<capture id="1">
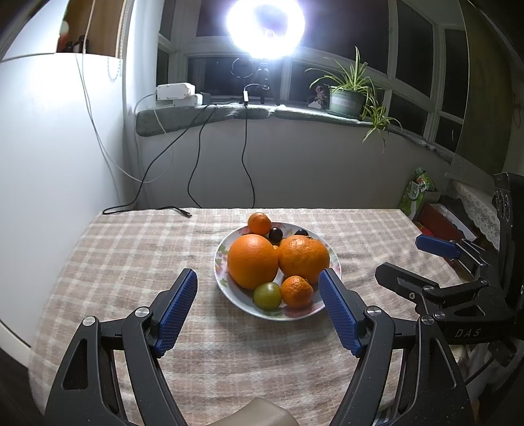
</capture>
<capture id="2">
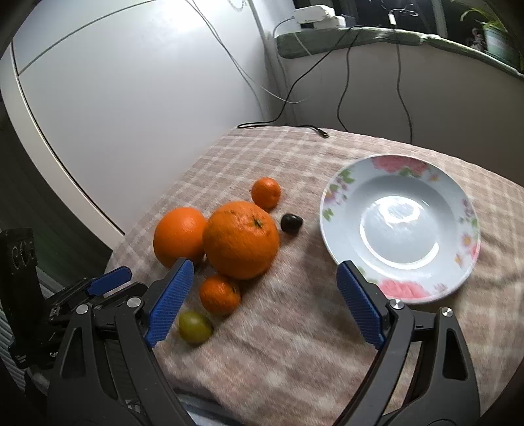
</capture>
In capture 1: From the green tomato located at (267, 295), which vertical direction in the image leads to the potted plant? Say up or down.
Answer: Up.
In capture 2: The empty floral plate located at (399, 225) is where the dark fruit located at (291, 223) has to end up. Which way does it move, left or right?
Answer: Right.
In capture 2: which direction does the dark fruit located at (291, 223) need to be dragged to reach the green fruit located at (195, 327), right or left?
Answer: Left.
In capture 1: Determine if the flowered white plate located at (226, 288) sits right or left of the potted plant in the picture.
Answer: Left.
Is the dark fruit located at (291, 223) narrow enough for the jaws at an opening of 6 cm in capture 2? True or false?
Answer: True.
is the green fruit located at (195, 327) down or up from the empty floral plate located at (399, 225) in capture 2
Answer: Down.
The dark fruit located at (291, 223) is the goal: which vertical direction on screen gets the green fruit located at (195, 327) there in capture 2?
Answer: Up.
